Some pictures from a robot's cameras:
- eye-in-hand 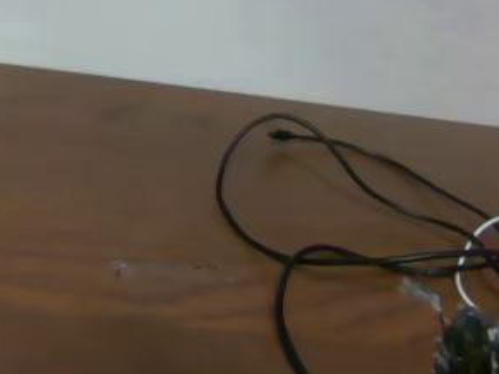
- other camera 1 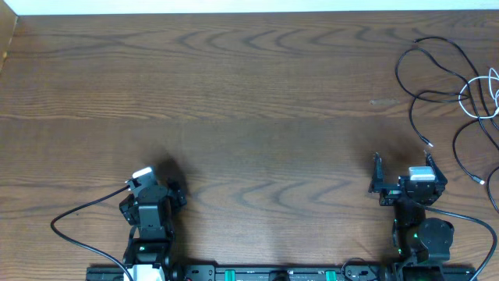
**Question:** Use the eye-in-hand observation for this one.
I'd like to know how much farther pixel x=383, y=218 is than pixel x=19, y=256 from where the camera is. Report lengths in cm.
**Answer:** 14.6 centimeters.

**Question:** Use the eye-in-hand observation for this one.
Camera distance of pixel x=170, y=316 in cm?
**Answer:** 33.4 centimeters.

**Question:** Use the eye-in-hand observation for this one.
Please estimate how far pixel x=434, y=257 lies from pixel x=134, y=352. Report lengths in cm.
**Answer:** 25.0 centimeters.

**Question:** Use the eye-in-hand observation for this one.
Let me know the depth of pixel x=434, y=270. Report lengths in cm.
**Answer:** 43.9 centimeters.

